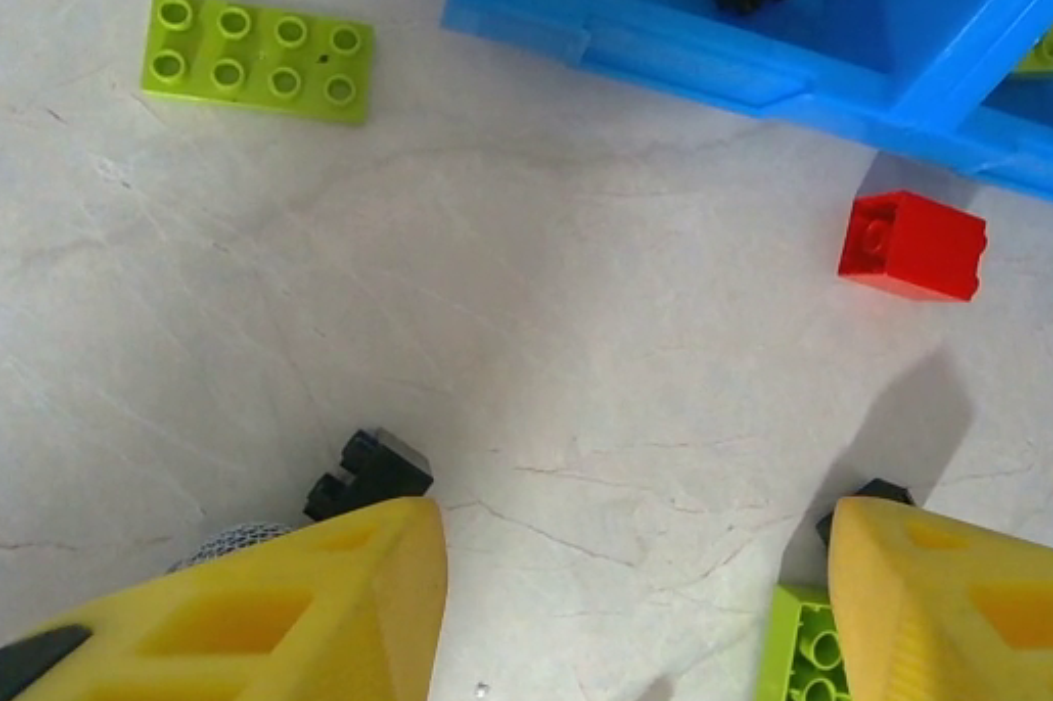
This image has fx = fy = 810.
Jaw opening for the lime green lego seen at <262, 58>? Tell me briefly.
1.2 in, roughly.
